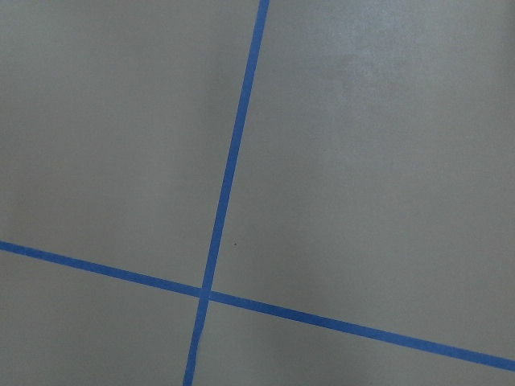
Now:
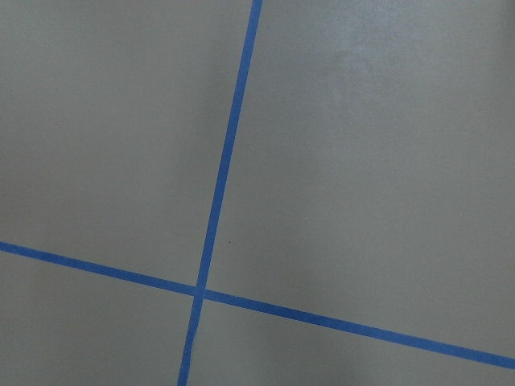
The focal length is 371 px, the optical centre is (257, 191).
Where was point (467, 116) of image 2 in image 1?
[472, 119]
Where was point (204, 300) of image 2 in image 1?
[210, 301]
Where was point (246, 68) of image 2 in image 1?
[252, 72]
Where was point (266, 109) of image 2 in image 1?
[272, 112]
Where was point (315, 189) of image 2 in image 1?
[321, 192]
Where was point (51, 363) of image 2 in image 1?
[57, 364]
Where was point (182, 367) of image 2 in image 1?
[187, 368]
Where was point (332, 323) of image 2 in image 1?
[337, 325]
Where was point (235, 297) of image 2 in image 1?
[240, 299]
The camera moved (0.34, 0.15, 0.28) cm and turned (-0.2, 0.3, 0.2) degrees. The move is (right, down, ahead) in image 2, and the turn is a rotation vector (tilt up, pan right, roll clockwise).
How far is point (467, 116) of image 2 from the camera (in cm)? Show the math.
Match in image 1: (472, 119)
Lens distortion: small
Without the rotation = (472, 119) rotated by (0.2, -0.3, -0.2) degrees = (469, 117)
Parallax in x = 469 − 467 = 2 px, too small to triangulate
Estimated depth ≈ 35.0 cm
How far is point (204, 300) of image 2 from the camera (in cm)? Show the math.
Match in image 1: (210, 301)
Lens distortion: small
Without the rotation = (210, 301) rotated by (0.2, -0.3, -0.2) degrees = (208, 300)
Parallax in x = 208 − 204 = 4 px, too small to triangulate
Estimated depth ≈ 38.1 cm
